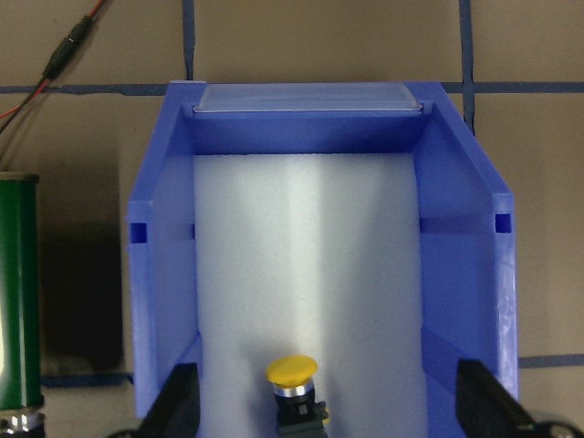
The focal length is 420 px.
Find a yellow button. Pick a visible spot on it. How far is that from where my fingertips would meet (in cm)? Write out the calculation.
Where the fingertips would meet: pixel (325, 371), depth ≈ 16.0 cm
Yellow button: pixel (290, 371), depth ≈ 30.4 cm
Forward = object depth - fingertip depth = 30.4 - 16.0 = 14.4 cm
Right of the fingertips ≈ -1.4 cm
Down from the fingertips ≈ 5.2 cm
Total distance = sqrt(forward^2 + right^2 + down^2) = sqrt(14.4^2 + (-1.4)^2 + 5.2^2) = 15.4 cm
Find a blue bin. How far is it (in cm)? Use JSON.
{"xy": [381, 118], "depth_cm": 29.8}
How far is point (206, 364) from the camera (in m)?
0.324
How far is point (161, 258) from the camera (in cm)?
23.4
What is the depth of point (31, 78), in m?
0.351
